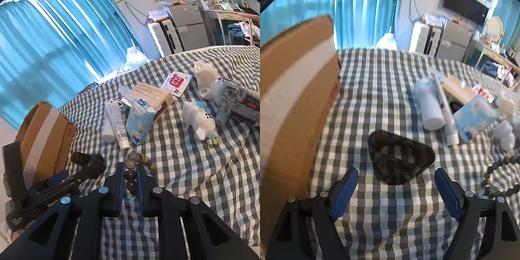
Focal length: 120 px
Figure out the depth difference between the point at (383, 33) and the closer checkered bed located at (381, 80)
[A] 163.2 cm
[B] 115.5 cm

[B] 115.5 cm

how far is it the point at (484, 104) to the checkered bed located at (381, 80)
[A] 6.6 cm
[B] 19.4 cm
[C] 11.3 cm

[B] 19.4 cm

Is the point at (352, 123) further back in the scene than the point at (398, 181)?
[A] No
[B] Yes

[B] Yes

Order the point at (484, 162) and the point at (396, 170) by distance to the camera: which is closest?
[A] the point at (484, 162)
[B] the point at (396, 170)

[B] the point at (396, 170)

